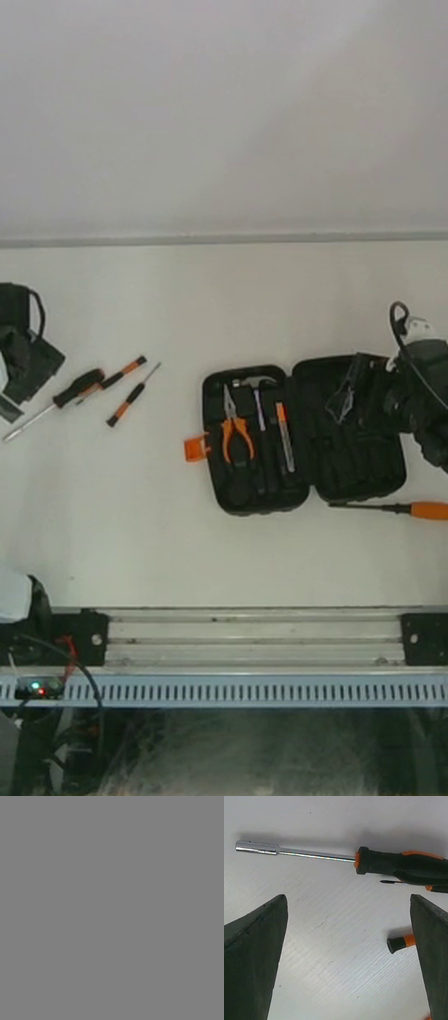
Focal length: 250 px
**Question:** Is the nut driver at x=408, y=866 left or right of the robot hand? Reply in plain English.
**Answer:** The answer is right.

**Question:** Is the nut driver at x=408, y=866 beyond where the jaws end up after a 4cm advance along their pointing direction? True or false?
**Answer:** True

